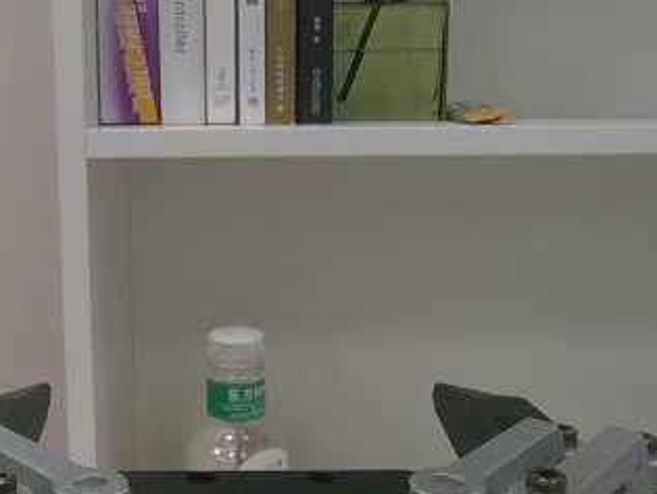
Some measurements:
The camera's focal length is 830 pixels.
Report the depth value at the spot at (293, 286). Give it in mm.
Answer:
772 mm.
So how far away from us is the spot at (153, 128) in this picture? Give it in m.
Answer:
0.514 m.
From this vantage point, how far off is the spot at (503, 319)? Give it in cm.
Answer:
80.4 cm.
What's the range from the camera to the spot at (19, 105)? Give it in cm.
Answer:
71.6 cm.
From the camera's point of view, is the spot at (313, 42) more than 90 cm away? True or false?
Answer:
False.
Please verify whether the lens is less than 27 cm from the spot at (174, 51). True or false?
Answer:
False.
